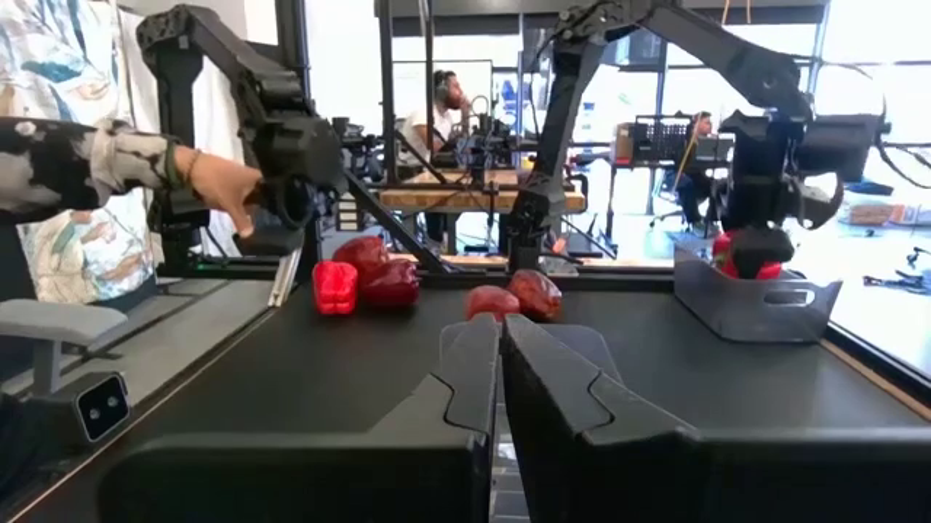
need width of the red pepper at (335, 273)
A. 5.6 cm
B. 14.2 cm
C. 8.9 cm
A
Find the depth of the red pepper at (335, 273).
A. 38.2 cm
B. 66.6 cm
B
